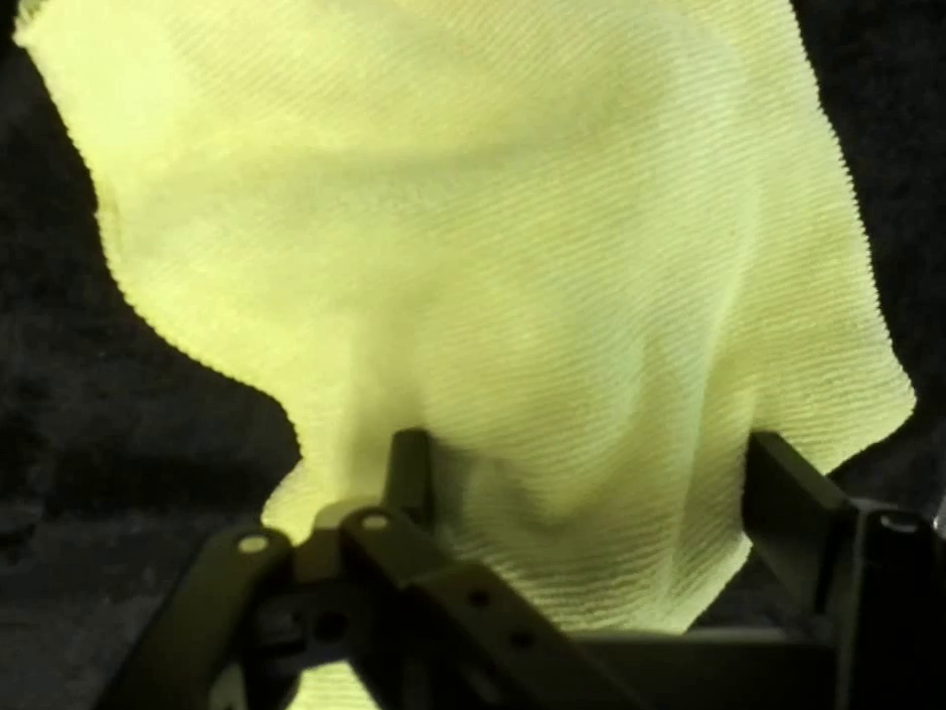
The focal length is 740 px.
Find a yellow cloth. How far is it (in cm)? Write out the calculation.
Position in the image: (480, 215)
Opposite edges: (139, 315), (880, 315)
Span in the image = 880 − 139 = 741 px
True span ≈ 16.1 cm
Depth = focal length × true span ÷ span in the image = 740 × 16.1 ÷ 741 = 16.1 cm
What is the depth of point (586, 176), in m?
0.147
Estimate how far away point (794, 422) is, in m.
0.155
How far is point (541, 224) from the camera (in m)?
0.147
